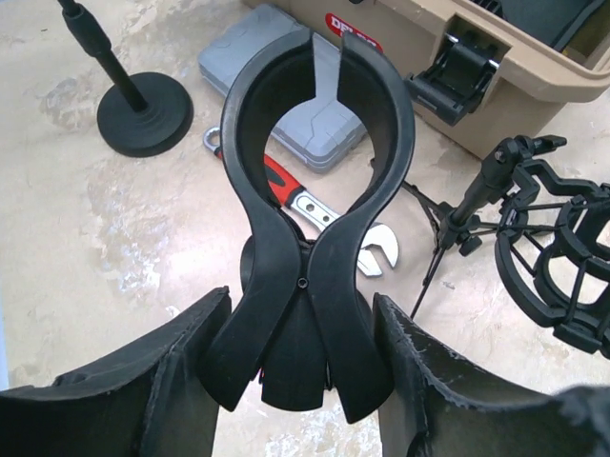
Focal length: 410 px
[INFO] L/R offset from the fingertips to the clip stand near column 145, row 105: left by 195 mm
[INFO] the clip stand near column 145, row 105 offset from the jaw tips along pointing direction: 336 mm
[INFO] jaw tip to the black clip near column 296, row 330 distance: 42 mm
